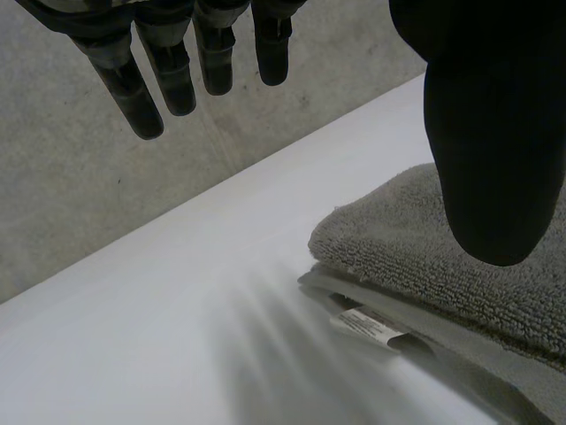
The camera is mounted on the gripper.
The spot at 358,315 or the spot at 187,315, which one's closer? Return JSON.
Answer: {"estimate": "spot at 358,315"}
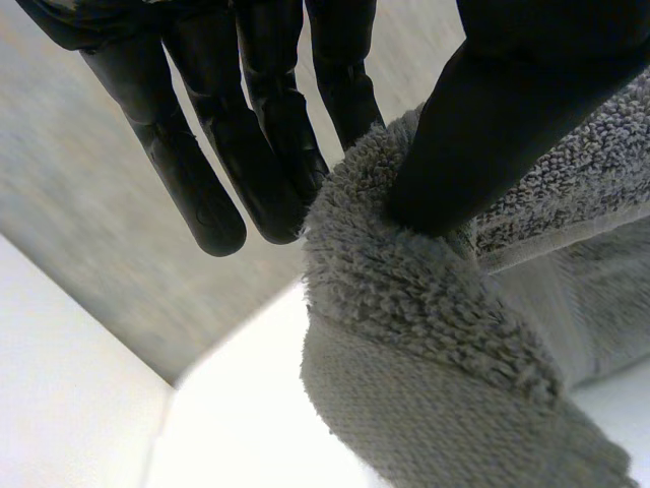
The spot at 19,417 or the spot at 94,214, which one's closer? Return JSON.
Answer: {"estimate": "spot at 19,417"}
